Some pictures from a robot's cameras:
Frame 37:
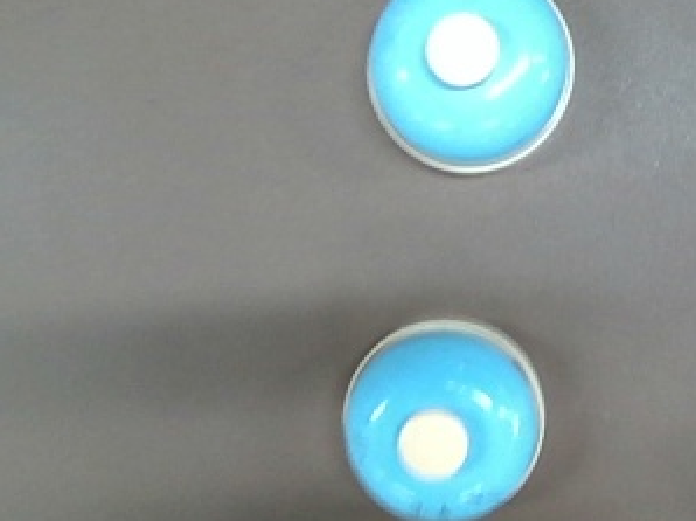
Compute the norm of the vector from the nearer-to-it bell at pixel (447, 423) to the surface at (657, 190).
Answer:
around 3.9 in
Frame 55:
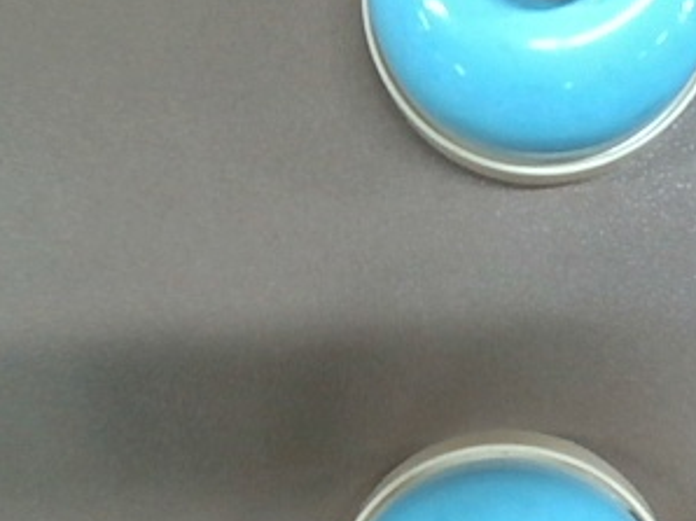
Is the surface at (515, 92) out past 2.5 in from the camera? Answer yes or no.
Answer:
yes
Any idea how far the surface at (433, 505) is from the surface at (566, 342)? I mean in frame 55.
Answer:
around 1.6 in
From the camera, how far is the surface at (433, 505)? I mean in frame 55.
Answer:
around 5.6 in
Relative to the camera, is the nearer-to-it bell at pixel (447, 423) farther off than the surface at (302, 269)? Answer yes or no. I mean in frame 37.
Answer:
no
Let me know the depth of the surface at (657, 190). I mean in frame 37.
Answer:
around 10.9 in
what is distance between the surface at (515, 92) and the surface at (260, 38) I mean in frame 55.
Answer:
around 2.3 in
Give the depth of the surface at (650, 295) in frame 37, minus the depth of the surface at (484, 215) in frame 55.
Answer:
4.4 in
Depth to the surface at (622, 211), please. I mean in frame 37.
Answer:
around 11.0 in
